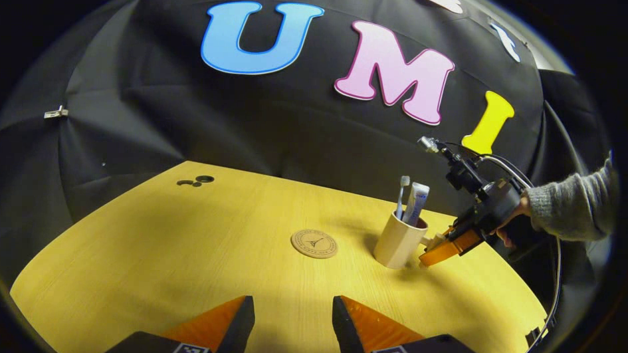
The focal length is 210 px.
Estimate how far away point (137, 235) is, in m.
0.283
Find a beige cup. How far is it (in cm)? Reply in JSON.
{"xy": [403, 236], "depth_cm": 35.9}
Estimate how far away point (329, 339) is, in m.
0.214
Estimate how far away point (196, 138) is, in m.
0.576
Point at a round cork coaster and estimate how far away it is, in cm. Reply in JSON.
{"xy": [312, 241], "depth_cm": 41.2}
